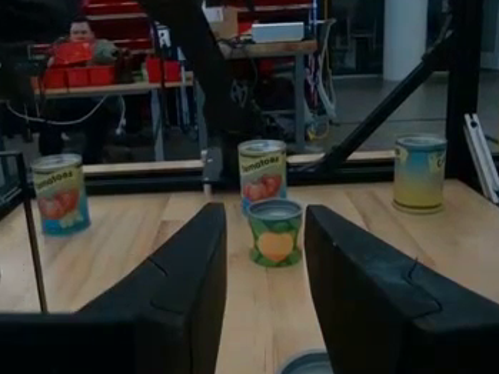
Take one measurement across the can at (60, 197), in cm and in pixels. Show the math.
True size ≈ 10.5 cm
Edge pixels: (55, 156), (66, 233)
Apparent size = √((66 − 55)² + (233 − 156)²) = 78 px
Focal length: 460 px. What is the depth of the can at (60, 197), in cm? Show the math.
Depth = focal length × true size / apparent size = 460 × 10.5 / 78 = 61.9 cm
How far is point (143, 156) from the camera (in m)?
3.59
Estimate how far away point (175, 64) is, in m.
3.00
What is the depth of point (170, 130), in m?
3.64
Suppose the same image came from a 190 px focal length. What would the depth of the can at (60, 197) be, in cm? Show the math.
Depth = focal length × true size / apparent size = 190 × 10.5 / 78 = 25.6 cm
